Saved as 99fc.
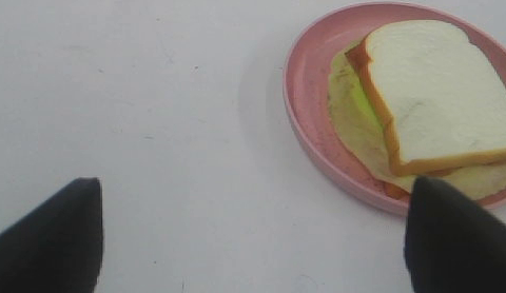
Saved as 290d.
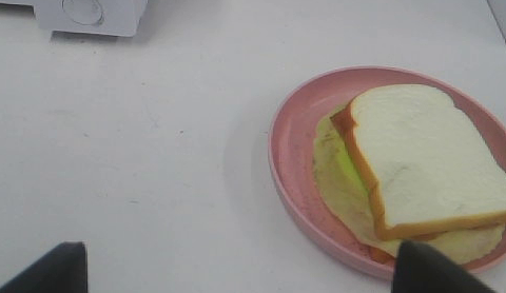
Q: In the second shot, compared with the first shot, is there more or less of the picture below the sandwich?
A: less
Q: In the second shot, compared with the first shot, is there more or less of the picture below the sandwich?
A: less
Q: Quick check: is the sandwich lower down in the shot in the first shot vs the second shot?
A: no
